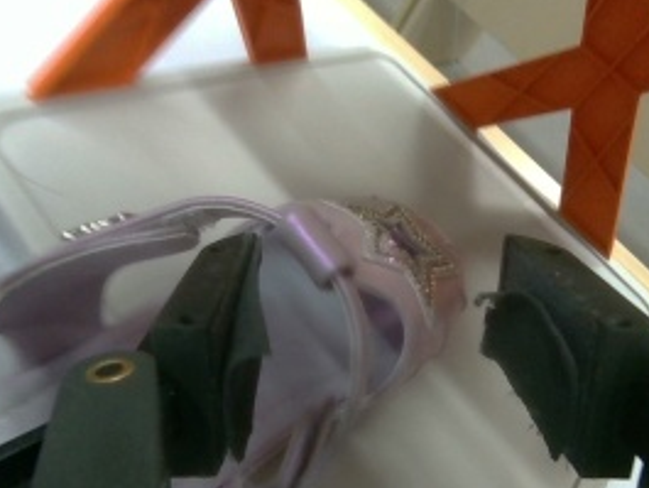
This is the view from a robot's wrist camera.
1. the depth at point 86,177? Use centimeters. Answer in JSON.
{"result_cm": 19}
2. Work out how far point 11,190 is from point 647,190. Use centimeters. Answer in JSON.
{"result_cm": 167}
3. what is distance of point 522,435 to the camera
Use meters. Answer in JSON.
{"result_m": 0.20}
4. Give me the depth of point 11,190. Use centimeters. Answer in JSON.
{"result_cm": 17}
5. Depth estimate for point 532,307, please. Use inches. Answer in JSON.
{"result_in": 3}
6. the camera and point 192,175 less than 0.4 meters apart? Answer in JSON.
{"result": true}
